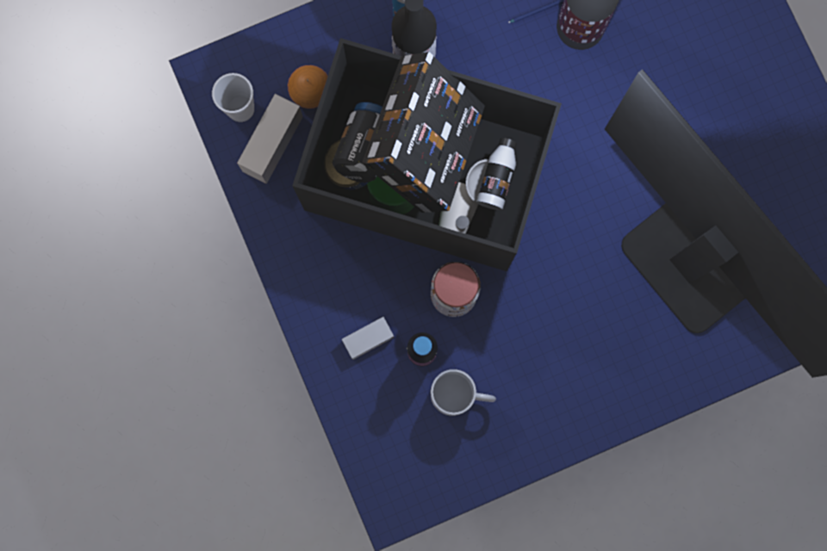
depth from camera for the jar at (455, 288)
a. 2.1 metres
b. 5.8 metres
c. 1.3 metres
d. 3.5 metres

a

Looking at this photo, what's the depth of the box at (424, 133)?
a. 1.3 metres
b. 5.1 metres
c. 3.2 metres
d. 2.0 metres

d

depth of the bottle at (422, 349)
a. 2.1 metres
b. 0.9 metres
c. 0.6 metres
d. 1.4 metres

a

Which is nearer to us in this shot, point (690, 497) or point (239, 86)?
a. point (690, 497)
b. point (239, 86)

b

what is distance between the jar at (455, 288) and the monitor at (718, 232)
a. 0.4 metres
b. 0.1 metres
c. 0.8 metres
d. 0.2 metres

a

